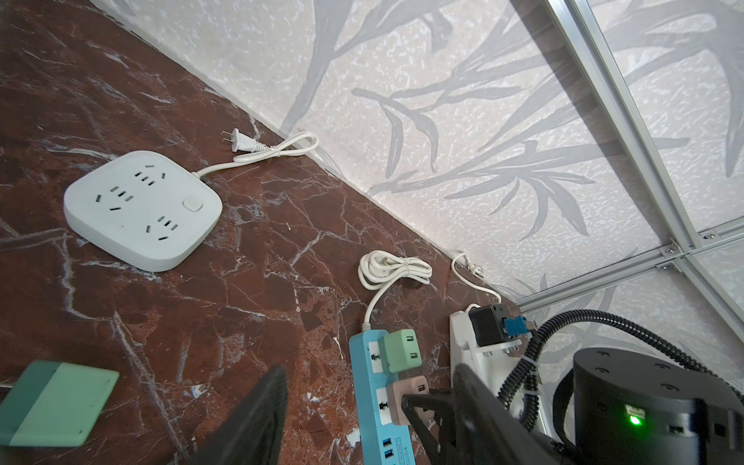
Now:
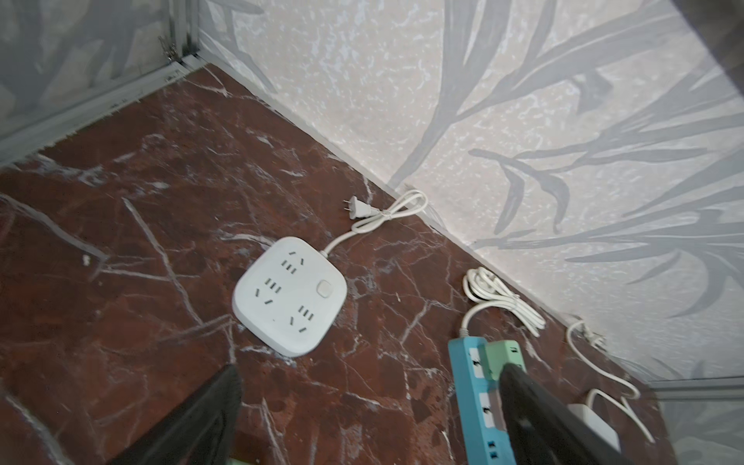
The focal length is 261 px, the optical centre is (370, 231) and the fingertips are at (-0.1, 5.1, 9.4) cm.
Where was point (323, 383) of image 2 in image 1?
[197, 298]
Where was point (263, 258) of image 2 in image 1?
[108, 166]
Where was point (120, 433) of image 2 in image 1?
out of view
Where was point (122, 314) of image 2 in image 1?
out of view
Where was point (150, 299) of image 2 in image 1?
out of view
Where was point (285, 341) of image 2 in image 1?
[138, 247]
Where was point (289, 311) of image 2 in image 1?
[145, 219]
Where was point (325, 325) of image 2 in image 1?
[194, 237]
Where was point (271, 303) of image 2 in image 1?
[119, 210]
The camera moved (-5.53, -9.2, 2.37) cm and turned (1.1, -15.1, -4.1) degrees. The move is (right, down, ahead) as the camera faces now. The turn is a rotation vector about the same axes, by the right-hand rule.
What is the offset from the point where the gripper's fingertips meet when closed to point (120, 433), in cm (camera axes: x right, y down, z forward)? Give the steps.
Same point in image 1: out of view, so can't triangulate
Estimated depth ≈ 19.3 cm
Right of the camera ≈ -18.6 cm
Down from the camera ≈ 14.0 cm
Offset = (right, down, depth) - fingertips = (-18.6, 14.0, 19.3) - (-0.1, 5.1, 9.4) = (-18.5, 8.9, 9.9) cm
Is that point where the fingertips would close? no
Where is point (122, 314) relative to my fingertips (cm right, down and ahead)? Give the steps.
Same point in image 1: out of view, so can't triangulate
Estimated depth ≈ 22.2 cm
Right of the camera ≈ -21.2 cm
Down from the camera ≈ 6.6 cm
Offset = (right, down, depth) - fingertips = (-21.2, 6.6, 22.2) - (-0.1, 5.1, 9.4) = (-21.1, 1.5, 12.8) cm
Is that point where the fingertips would close? no
